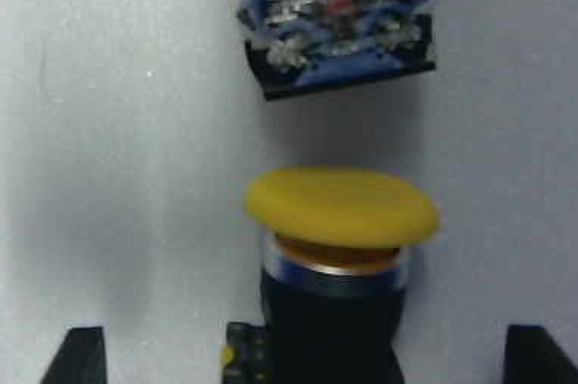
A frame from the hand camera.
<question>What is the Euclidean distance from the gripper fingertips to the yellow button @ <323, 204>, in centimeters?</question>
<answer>4.3</answer>
